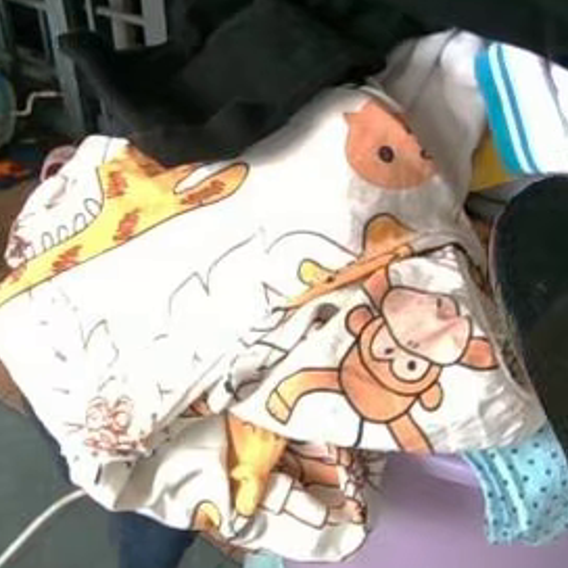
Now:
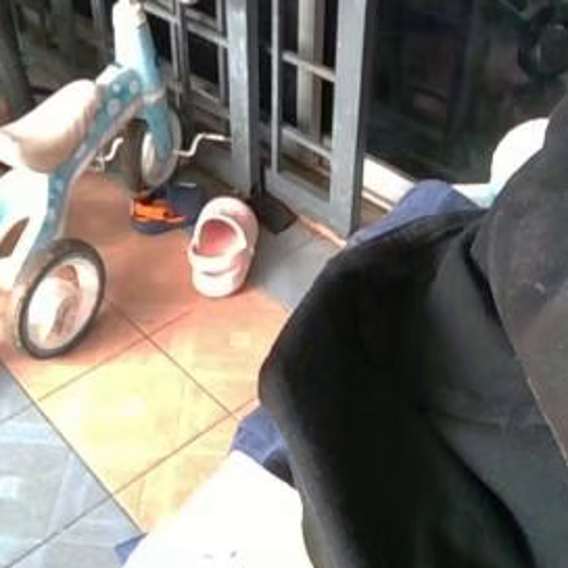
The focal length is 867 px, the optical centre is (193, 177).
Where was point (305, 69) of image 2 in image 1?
[118, 19]
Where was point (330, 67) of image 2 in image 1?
[139, 13]
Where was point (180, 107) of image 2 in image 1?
[11, 74]
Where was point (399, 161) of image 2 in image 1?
hidden
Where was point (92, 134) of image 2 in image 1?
out of view
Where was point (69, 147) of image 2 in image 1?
out of view
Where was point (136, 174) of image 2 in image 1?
out of view
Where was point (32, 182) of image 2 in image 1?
out of view
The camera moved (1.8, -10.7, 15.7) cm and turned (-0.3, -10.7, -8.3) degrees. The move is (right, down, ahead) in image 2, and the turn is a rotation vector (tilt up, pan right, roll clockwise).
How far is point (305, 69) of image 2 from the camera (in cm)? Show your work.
In image 1: (118, 19)
Lens distortion: small
Without the rotation = (118, 19) rotated by (0.3, 10.7, 8.3) degrees = (304, 16)
Disparity in y = 16 − 69 = -53 px
Pixels from centre = 16 − 177 = -161 px
Depth = (focal length × move down − pixels from centre × move ahead) ÷ disparity = (867 × (-10.7) − (-161) × 15.7) ÷ (-53) = (-9276.9 − (-2527.7)) ÷ (-53) = -6749.2 ÷ (-53) = 127.3 cm
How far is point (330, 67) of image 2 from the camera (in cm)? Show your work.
In image 1: (139, 13)
Lens distortion: small
Without the rotation = (139, 13) rotated by (0.3, 10.7, 8.3) degrees = (326, 13)
Disparity in y = 13 − 67 = -54 px
Pixels from centre = 13 − 177 = -164 px
Depth = (focal length × move down − pixels from centre × move ahead) ÷ disparity = (867 × (-10.7) − (-164) × 15.7) ÷ (-54) = (-9276.9 − (-2574.8)) ÷ (-54) = -6702.1 ÷ (-54) = 124.1 cm
